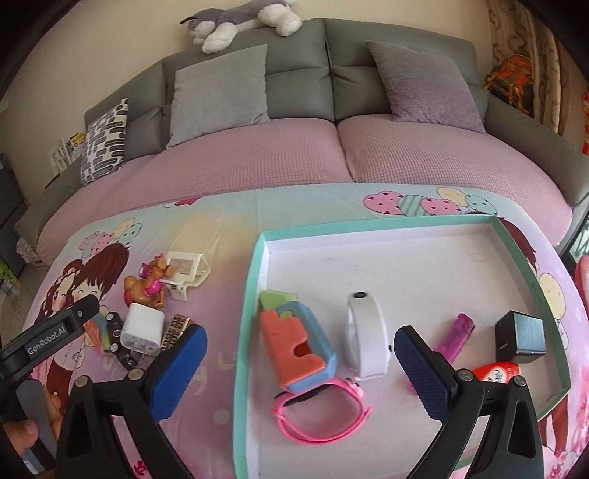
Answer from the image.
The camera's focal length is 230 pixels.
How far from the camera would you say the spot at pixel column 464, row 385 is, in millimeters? 55 mm, roughly.
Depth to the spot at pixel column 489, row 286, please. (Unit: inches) Approximately 6.9 in.
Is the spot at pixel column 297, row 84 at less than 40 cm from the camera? Nope
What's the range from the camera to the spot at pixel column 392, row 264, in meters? That's 0.214 m.
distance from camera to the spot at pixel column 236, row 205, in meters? It's about 0.325 m away.
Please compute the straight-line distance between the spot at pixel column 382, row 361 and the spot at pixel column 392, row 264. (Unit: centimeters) approx 11.4 cm
